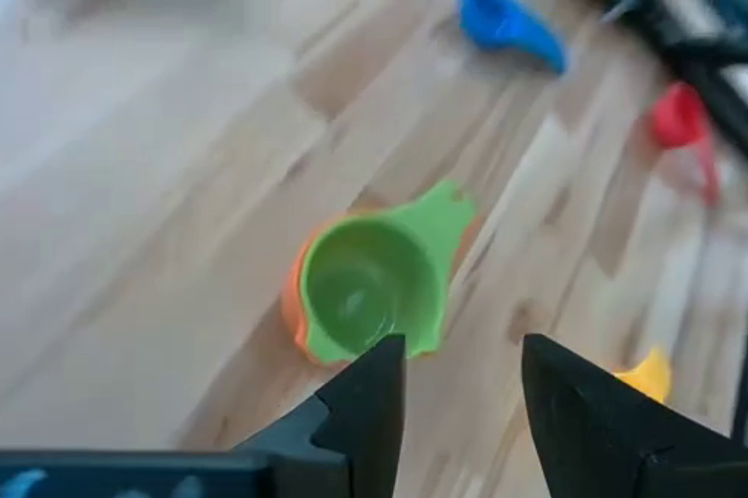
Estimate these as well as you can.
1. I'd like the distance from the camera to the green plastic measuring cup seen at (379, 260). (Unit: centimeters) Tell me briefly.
27.9 cm.
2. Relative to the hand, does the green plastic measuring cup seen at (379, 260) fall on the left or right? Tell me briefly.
That's left.
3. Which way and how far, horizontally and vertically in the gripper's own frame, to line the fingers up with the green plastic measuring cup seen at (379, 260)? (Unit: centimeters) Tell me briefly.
You'd move 3.8 cm to the left and 3.3 cm down.
